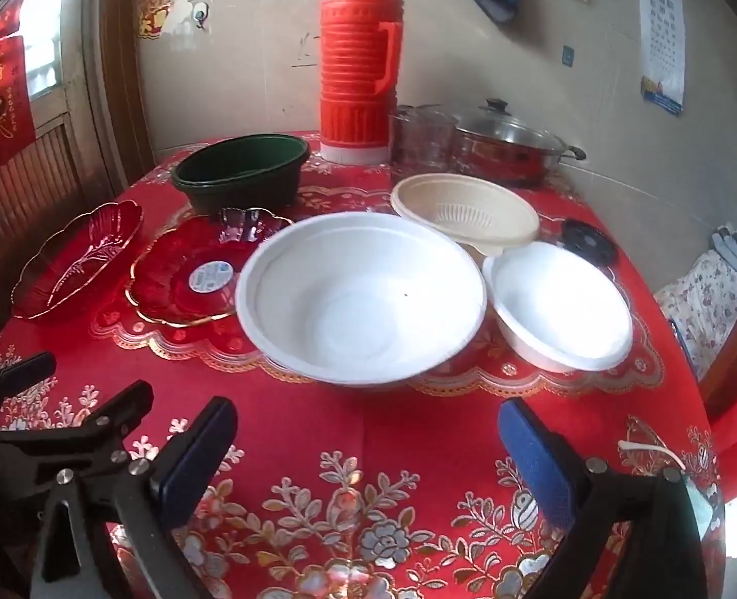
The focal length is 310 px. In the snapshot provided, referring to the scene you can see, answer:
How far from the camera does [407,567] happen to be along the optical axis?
0.12 meters

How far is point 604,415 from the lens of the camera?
0.588 ft

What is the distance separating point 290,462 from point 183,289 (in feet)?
0.61

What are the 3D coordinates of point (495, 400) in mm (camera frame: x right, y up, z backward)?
(87, -69, -195)

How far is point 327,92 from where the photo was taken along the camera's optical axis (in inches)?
15.80

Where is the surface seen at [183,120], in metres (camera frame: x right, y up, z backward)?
(-0.465, 0.456, -0.597)

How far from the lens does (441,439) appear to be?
0.580 ft

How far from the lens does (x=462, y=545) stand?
129mm

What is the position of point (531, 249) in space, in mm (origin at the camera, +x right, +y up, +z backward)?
(142, 45, -247)

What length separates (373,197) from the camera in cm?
38.4

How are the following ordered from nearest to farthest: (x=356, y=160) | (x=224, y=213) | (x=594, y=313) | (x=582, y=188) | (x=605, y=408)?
1. (x=605, y=408)
2. (x=594, y=313)
3. (x=224, y=213)
4. (x=356, y=160)
5. (x=582, y=188)

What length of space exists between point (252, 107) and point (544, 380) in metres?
0.74

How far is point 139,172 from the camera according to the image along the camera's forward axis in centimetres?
63.3

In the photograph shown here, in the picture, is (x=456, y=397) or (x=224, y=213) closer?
(x=456, y=397)

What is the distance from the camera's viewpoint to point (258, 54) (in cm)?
49.5

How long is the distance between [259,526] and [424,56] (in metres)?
0.73

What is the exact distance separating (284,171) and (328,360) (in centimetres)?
20.8

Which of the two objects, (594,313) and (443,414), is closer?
(443,414)

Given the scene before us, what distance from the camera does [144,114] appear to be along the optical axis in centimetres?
57.0

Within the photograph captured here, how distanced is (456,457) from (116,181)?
91.8 cm

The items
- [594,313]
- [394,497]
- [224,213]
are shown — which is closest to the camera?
[394,497]

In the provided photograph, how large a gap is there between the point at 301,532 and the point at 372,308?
170mm

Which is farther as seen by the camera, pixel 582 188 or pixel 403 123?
pixel 582 188
